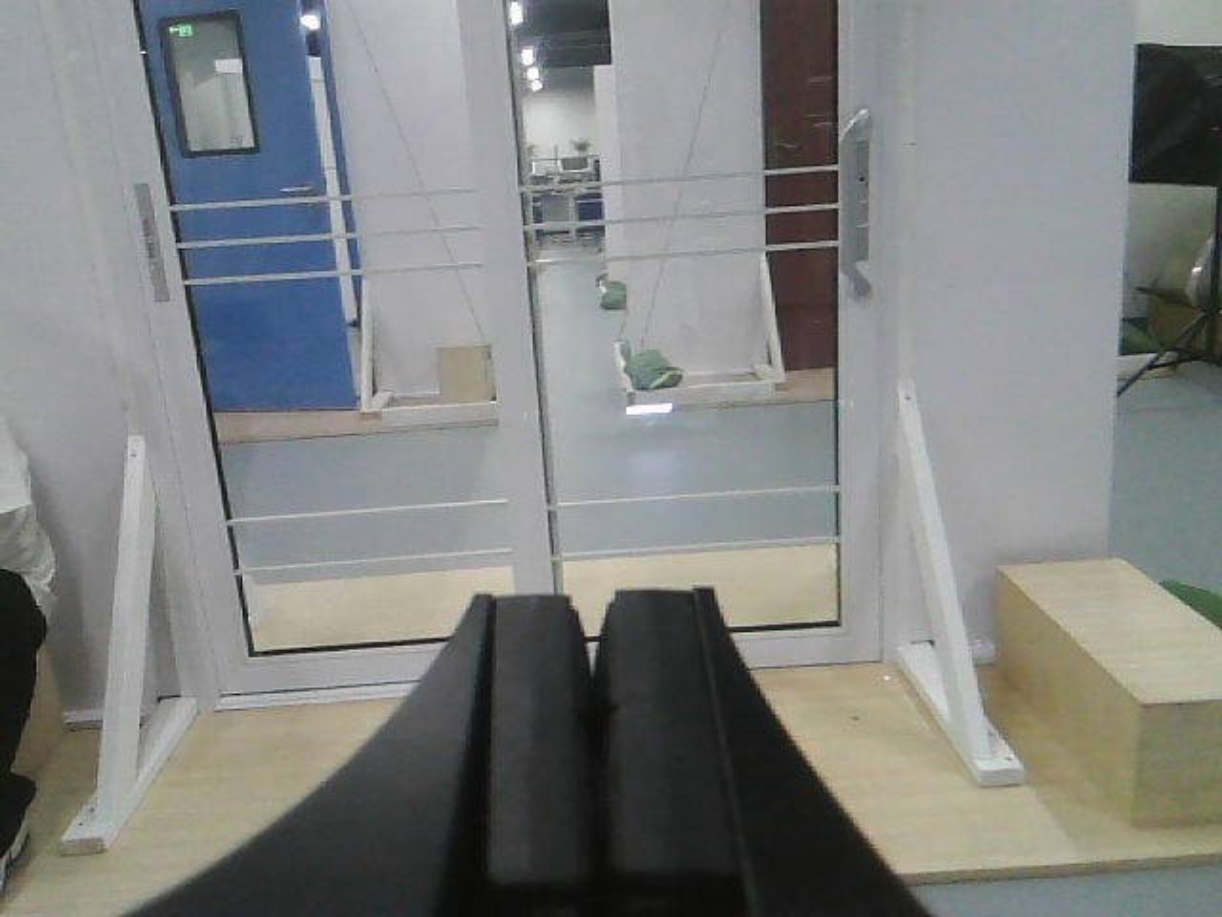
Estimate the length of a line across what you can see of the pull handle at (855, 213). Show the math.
True size ~ 31.2 cm
Endpoints: (855, 113), (855, 295)
Apparent size = 295 - 113 = 182 px
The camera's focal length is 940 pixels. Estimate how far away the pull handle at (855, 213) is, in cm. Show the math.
Depth = focal length * true size / apparent size = 940 * 31.2 / 182 = 161.1 cm
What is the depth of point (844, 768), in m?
1.579
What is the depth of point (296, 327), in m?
1.778
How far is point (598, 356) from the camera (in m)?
1.774
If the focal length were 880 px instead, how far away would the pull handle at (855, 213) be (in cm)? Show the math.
Depth = focal length * true size / apparent size = 880 * 31.2 / 182 = 150.9 cm
